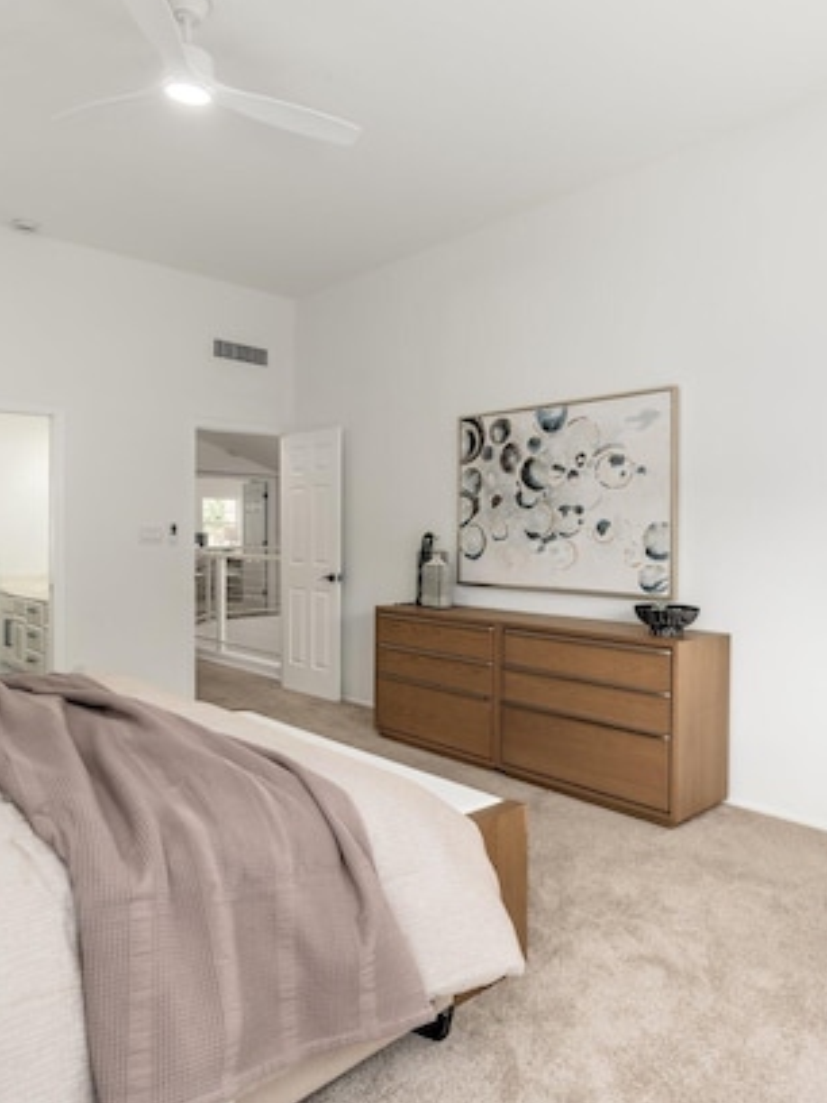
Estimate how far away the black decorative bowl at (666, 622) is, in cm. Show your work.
Endpoints: (633, 609), (699, 613)
Physical size: about 29.0 cm
Apparent size = sqrt((699 - 633)^2 + (613 - 609)^2) = 66 px
Focal length: about 780 px
Distance = focal length * physical size / apparent size = 780 * 29.0 / 66 = 342.7 cm
